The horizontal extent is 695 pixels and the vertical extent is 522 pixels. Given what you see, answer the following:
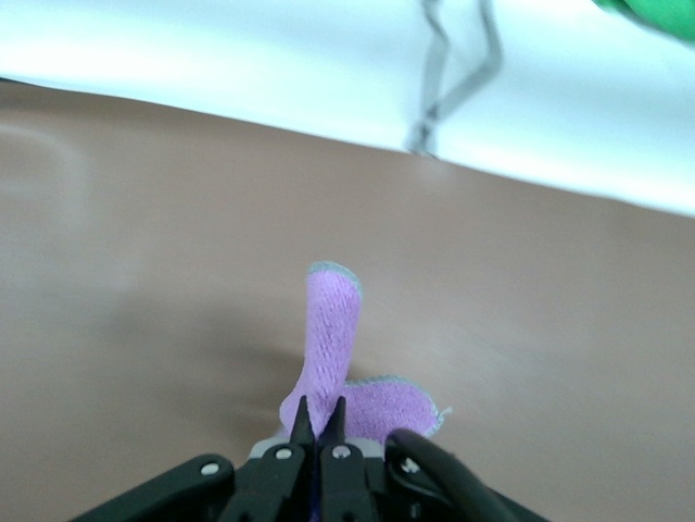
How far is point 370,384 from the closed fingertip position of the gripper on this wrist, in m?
0.03

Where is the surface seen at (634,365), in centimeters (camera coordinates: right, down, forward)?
(25.7, 9.3, 37.5)

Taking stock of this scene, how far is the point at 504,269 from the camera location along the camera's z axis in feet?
1.29

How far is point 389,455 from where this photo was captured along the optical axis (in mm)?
117

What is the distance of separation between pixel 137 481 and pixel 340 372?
0.969 feet

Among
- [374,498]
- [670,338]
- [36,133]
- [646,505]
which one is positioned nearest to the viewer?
[374,498]

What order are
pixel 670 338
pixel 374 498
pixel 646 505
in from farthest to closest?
pixel 670 338 > pixel 646 505 > pixel 374 498

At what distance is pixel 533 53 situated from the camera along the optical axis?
0.43 meters

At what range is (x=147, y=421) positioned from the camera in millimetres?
363

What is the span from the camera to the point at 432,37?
436 millimetres

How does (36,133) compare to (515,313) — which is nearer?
(515,313)

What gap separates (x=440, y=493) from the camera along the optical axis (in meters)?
0.10

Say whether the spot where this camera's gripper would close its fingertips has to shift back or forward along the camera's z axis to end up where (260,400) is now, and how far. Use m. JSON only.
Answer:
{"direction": "forward", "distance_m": 0.203}

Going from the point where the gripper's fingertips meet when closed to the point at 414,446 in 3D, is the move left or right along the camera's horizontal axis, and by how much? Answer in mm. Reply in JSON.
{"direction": "right", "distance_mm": 29}

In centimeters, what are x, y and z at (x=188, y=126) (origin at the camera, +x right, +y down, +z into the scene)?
(-16.1, -13.5, 41.7)

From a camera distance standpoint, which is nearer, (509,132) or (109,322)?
(109,322)

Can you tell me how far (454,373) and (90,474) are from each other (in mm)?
325

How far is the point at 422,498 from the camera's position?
0.326ft

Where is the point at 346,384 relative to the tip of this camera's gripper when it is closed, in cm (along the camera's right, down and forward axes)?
(0.9, -0.8, 1.7)

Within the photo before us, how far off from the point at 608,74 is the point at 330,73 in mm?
286

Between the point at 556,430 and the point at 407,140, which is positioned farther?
the point at 407,140

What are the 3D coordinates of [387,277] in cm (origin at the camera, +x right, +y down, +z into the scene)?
(3.4, 1.4, 39.0)

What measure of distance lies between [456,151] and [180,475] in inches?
14.94

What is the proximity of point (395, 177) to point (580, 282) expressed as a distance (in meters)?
0.20

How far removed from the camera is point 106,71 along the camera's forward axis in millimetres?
428

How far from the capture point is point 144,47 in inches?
17.03

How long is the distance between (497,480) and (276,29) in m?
0.48
